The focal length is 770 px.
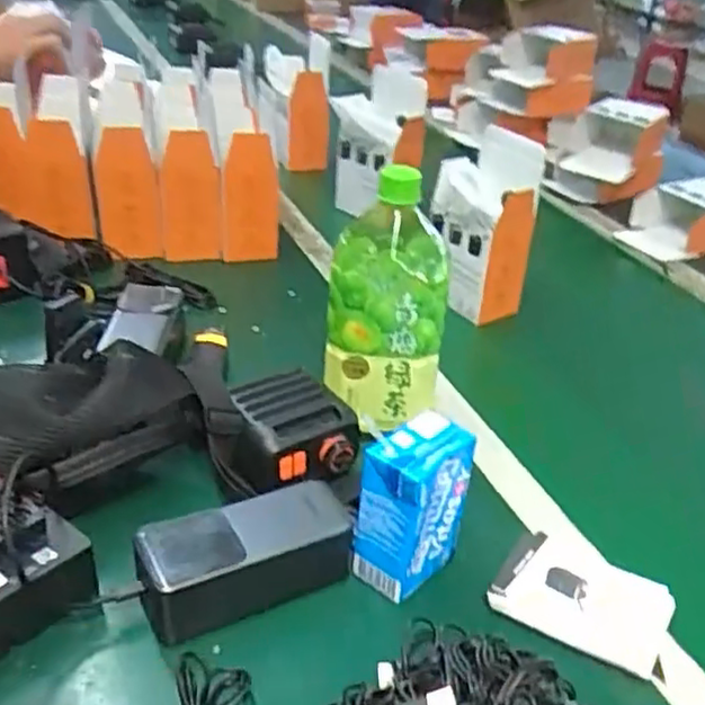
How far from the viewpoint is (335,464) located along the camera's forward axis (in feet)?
1.873

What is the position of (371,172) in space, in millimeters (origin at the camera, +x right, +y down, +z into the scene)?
(25, -232, 1016)

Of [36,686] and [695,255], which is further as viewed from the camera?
[695,255]

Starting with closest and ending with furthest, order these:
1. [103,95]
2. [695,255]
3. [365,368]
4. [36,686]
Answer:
[36,686]
[365,368]
[695,255]
[103,95]

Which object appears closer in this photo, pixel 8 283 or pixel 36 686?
pixel 36 686

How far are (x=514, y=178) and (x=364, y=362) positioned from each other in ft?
0.949

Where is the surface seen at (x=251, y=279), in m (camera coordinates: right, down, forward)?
(-0.115, -0.083, 0.903)

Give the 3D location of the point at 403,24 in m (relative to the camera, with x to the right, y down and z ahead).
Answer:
(0.100, -0.627, 1.513)

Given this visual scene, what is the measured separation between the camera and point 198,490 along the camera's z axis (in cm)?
59.0

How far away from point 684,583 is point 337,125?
695mm

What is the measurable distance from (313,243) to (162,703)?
0.614 meters

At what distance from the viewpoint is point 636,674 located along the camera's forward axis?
45.8 centimetres

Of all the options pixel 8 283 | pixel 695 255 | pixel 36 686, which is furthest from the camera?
pixel 695 255

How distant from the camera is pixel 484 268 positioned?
2.657ft

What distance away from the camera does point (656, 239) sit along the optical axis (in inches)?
41.12

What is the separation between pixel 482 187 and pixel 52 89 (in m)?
0.485

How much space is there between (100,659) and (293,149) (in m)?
0.853

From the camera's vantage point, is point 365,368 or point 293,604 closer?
point 293,604

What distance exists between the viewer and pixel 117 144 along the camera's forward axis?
800 millimetres

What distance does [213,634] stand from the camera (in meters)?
0.466

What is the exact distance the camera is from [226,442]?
0.558 meters

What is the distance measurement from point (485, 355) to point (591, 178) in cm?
41.3

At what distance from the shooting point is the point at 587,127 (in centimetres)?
114.9
